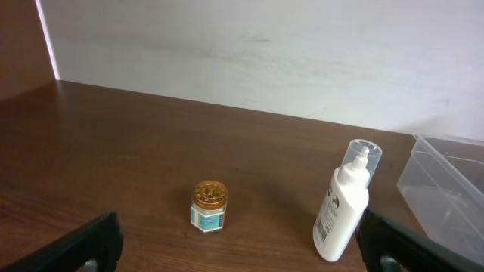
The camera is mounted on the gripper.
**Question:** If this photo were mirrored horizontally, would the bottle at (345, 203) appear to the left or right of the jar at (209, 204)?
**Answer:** left

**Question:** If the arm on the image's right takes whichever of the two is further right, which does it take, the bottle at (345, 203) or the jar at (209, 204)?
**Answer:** the bottle

